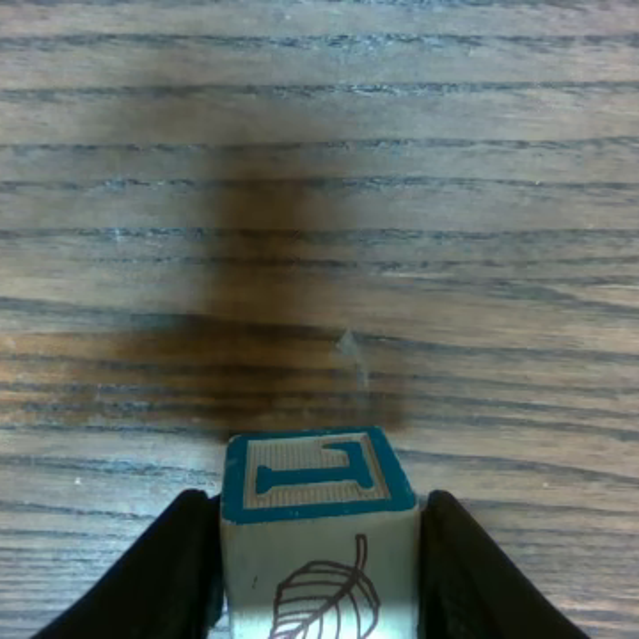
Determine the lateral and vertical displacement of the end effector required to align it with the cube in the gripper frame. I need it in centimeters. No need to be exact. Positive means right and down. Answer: +0, -1
